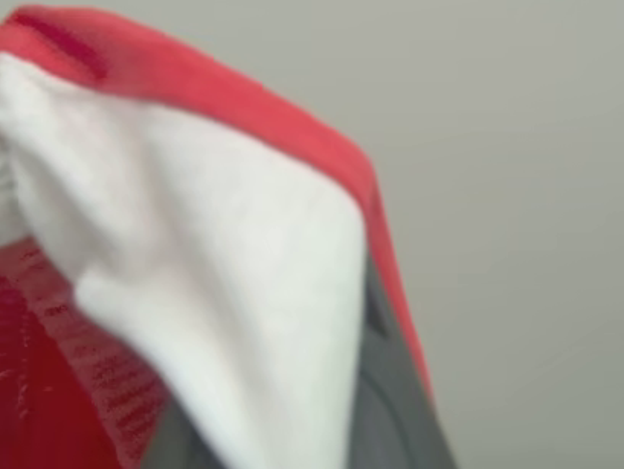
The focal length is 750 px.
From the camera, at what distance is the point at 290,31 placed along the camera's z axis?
1.812ft

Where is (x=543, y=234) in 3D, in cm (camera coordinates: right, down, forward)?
(17.7, 0.0, 57.8)

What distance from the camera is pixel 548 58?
518 millimetres

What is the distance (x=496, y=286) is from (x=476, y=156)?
0.370 ft

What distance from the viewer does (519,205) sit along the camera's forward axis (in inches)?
22.52

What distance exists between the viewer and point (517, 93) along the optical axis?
0.534 meters

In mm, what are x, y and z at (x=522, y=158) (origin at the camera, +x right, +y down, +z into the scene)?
(155, -57, 555)

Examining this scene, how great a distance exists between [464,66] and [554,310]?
8.37 inches

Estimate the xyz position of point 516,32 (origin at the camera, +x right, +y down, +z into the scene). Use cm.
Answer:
(14.2, -14.1, 51.5)

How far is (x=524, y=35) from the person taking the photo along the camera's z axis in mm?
515

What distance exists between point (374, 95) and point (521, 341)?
239mm

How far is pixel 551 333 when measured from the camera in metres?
0.616

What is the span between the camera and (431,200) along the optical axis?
58.8cm

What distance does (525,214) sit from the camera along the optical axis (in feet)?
1.884

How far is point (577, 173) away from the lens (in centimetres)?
55.0
